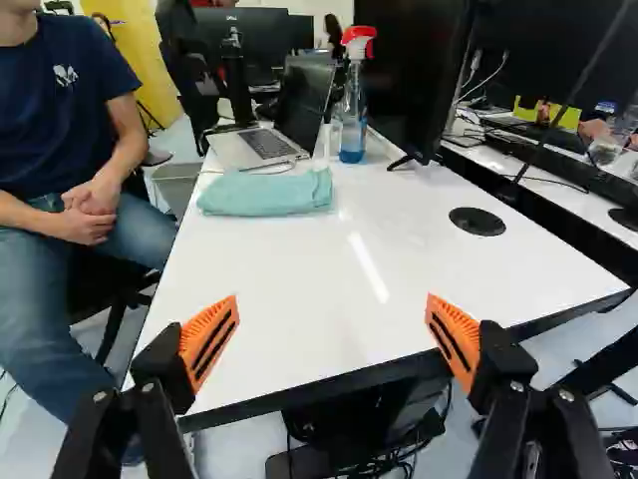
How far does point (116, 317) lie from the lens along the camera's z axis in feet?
3.17

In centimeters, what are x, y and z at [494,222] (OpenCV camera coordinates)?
(28.3, -4.6, 40.4)

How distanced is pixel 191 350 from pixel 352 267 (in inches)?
8.67

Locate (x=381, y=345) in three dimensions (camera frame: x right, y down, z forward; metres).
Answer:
(0.051, 0.094, 0.231)

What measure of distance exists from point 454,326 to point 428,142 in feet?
1.46

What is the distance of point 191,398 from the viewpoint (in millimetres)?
123

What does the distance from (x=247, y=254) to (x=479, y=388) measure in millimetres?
295

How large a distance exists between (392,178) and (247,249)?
0.37 meters

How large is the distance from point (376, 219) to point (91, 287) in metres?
0.88

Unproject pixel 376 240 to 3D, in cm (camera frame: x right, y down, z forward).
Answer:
(7.2, -1.2, 36.1)

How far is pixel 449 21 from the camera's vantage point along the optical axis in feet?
1.23

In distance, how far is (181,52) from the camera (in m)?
1.16

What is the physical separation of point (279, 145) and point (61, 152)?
1.999 ft

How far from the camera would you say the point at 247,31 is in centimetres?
163.9

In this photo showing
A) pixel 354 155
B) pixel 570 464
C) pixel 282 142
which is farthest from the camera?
pixel 282 142

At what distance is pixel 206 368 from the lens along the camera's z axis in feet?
0.46

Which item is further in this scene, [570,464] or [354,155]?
[354,155]

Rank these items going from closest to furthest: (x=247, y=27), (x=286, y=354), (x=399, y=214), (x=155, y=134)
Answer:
(x=286, y=354) < (x=399, y=214) < (x=247, y=27) < (x=155, y=134)

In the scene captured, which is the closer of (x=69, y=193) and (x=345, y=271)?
(x=345, y=271)

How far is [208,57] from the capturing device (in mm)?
1218

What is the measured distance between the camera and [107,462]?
0.09 meters

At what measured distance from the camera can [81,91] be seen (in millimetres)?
621

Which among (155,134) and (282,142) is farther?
(155,134)
